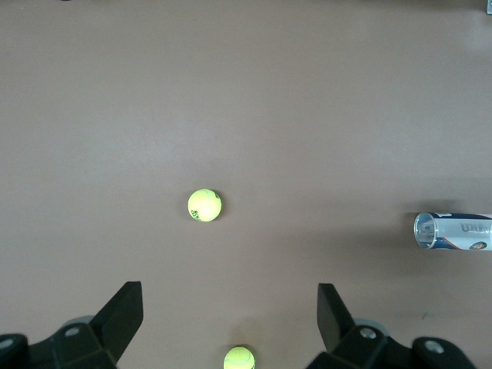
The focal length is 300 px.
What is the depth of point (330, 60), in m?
0.623
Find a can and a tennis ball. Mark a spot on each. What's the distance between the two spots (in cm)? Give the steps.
Can: at (448, 231), depth ≈ 58.3 cm
Tennis ball: at (204, 203), depth ≈ 59.2 cm
Gap across the image ≈ 48.6 cm
Depth gap = 59.2 - 58.3 = 0.9 cm
Distance = sqrt(gap across the image^2 + depth gap^2) = sqrt(48.6^2 + 0.9^2) = 48.6 cm
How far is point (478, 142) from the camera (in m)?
0.630
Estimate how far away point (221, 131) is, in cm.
63.9
